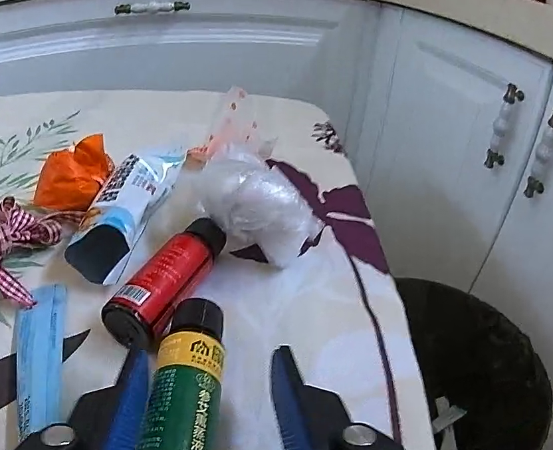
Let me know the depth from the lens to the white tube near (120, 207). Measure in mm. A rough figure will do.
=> 165
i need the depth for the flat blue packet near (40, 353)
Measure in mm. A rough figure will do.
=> 121
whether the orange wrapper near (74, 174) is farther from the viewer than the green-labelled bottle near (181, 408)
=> yes
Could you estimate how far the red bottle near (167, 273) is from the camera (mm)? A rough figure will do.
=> 154
